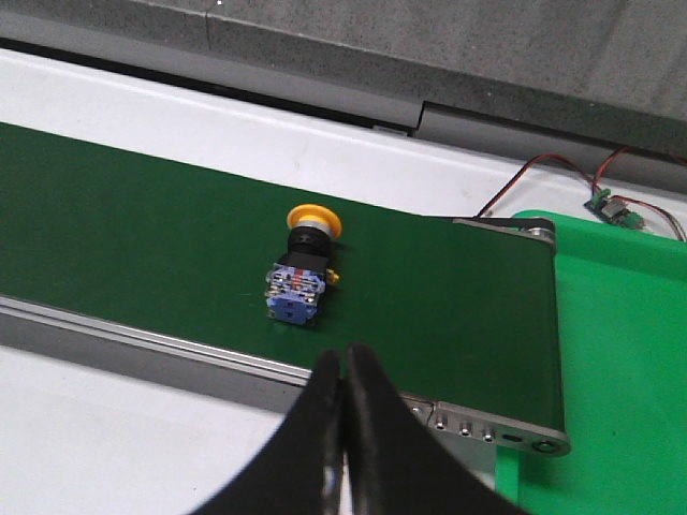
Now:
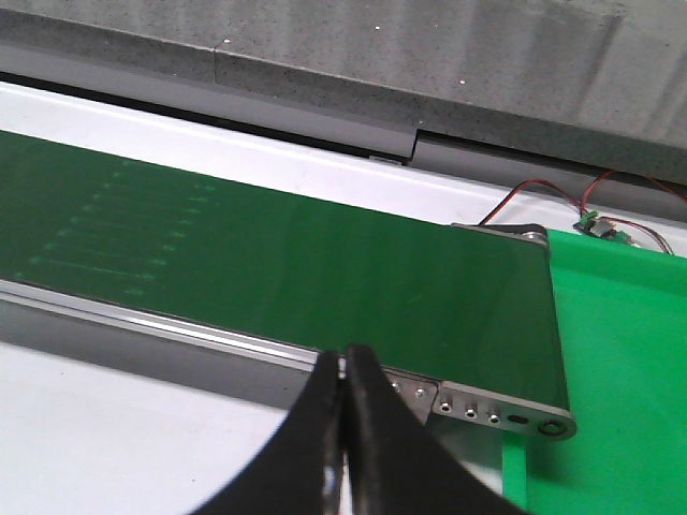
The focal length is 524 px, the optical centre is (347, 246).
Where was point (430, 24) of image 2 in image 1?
out of view
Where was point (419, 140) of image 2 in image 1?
[426, 110]
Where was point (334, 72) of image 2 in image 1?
[334, 39]
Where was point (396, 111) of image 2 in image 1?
[401, 82]
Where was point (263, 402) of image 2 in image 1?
[263, 407]
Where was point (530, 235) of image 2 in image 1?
[536, 231]
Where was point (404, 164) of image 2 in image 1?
[409, 135]
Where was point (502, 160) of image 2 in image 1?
[514, 132]
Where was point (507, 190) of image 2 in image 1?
[518, 164]
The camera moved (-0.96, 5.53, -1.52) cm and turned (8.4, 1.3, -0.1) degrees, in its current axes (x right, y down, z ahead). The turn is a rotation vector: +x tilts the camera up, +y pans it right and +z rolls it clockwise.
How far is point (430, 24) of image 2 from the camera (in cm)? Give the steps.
Same point in image 1: out of view, so can't triangulate
Depth ≈ 64.9 cm
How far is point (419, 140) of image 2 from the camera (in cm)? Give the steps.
Same point in image 1: (426, 110)
Lens distortion: small
Without the rotation = (426, 110) rotated by (-8.4, -1.3, 0.1) degrees = (412, 190)
Parallax in y = 190 - 140 = 50 px
Pixels from centre = 190 - 246 = -56 px
Depth = (focal length * move down - pixels from centre * move ahead) / parallax = (524 * 5.53 - (-56) * (-1.52)) / 50 = (2897.72 - 85.12) / 50 = 2812.6 / 50 = 56.3 cm
